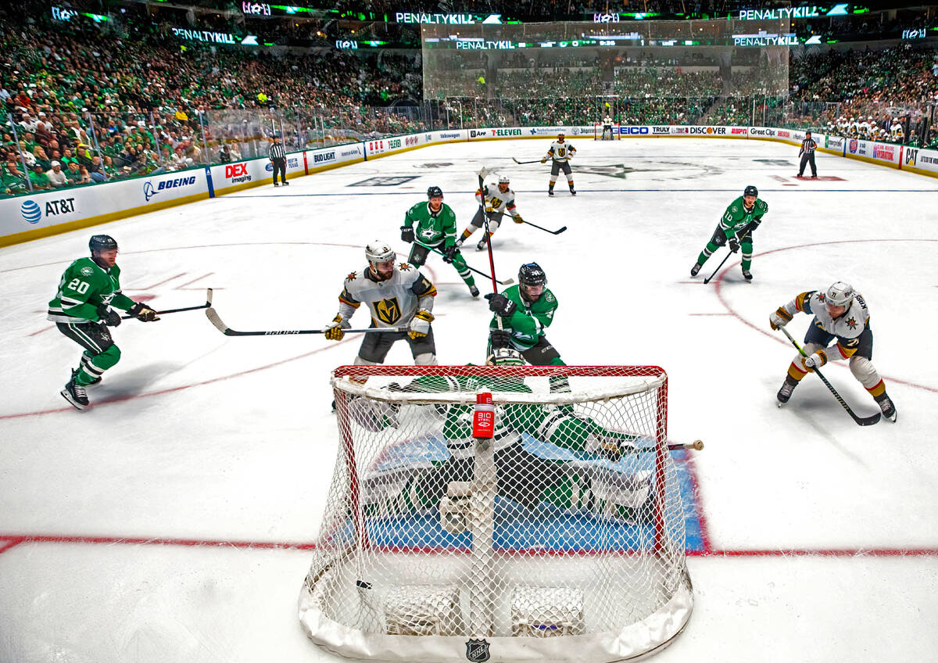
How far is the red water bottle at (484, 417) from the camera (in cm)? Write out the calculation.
Edges: (484, 391), (483, 438)
Physical size ≈ 19.5 cm
Size in pixels = sqrt((484 - 483)^2 + (438 - 391)^2) = 47 px
Focal length ≈ 630 px
Distance = focal length * physical size / size in pixels = 630 * 19.5 / 47 = 261.4 cm
